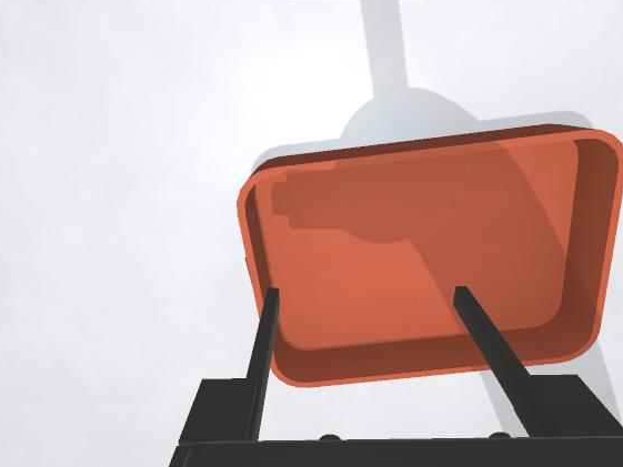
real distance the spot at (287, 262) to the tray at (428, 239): 8.4 cm
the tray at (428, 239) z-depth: 21.3 cm
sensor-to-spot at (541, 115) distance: 18.9 cm
